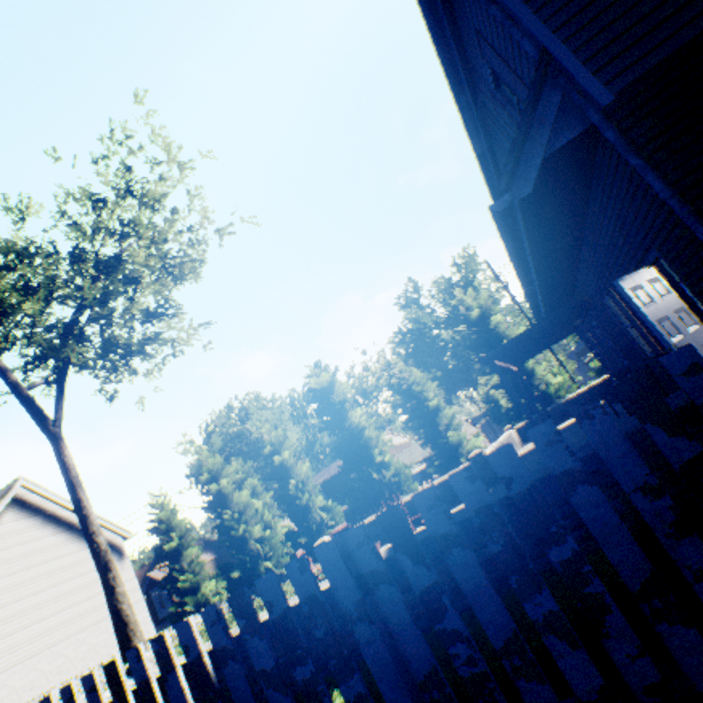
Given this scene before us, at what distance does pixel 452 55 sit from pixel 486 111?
81.3 inches

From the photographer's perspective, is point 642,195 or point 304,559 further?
point 642,195

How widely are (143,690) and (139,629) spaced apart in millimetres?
15195

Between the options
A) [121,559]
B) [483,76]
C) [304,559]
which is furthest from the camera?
[121,559]

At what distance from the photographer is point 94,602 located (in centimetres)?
2560

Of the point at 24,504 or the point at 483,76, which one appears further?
the point at 24,504

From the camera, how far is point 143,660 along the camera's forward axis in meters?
3.06

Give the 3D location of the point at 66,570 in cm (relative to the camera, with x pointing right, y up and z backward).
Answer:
(-1403, -1066, -2525)

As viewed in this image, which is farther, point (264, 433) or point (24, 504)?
point (264, 433)

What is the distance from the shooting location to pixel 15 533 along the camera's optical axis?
24.0 m

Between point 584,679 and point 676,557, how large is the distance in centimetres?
63

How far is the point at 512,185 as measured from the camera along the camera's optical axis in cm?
555

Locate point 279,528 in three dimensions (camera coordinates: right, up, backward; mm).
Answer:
(-8337, -19725, -59060)

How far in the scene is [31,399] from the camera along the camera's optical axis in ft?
59.3

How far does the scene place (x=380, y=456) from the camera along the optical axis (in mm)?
33740

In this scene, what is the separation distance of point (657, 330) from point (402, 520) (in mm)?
5734

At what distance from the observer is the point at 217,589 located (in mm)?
38810

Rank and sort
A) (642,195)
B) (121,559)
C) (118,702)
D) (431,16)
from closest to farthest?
(118,702), (642,195), (431,16), (121,559)

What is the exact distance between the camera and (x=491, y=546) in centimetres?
241

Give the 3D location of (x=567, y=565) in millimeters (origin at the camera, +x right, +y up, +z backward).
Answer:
(901, -893, -2300)

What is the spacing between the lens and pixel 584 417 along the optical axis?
2302mm

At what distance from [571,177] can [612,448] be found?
5.35 m

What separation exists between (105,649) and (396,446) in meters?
52.5
